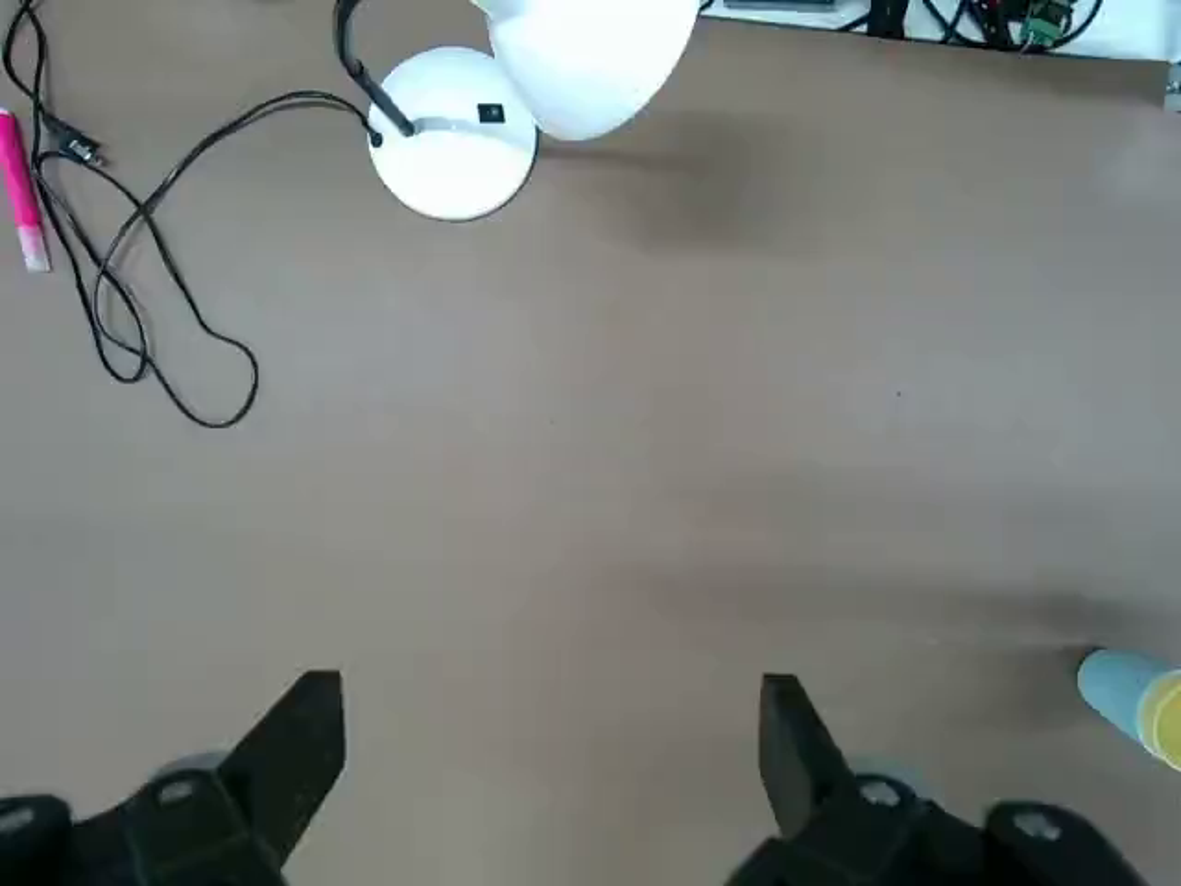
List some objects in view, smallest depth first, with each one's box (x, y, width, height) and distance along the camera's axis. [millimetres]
- white desk lamp: [334, 0, 365, 222], 578 mm
- light blue cup: [1078, 650, 99, 96], 586 mm

